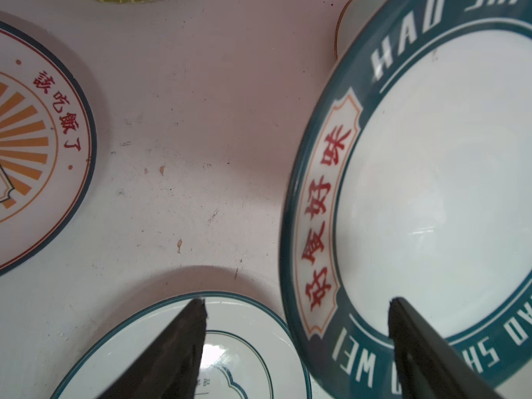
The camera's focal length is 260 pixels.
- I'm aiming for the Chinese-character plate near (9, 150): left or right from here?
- Left
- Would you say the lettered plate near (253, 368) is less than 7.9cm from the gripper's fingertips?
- No
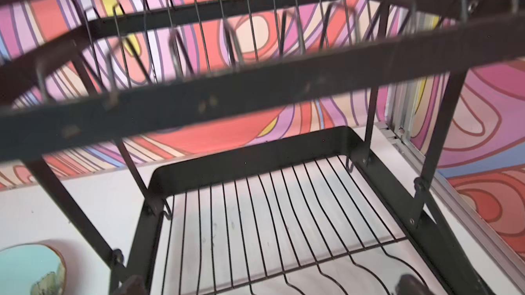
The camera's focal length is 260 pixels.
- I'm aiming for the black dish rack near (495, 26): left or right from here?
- Right
